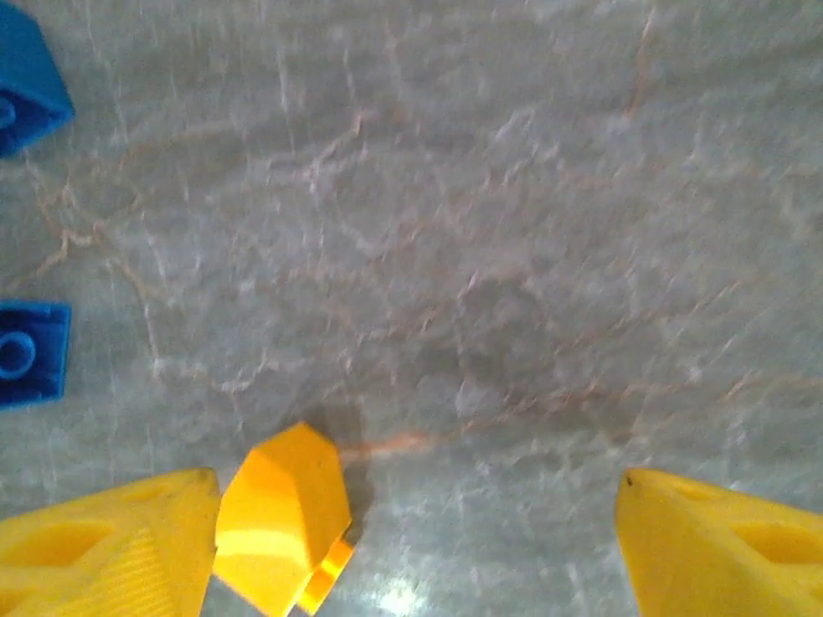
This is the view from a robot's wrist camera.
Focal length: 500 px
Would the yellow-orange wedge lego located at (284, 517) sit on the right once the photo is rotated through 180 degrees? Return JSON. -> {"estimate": "yes"}
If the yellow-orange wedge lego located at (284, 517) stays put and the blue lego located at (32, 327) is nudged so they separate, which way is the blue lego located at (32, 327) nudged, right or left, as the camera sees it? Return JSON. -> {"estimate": "left"}
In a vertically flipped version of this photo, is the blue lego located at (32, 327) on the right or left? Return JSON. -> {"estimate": "left"}
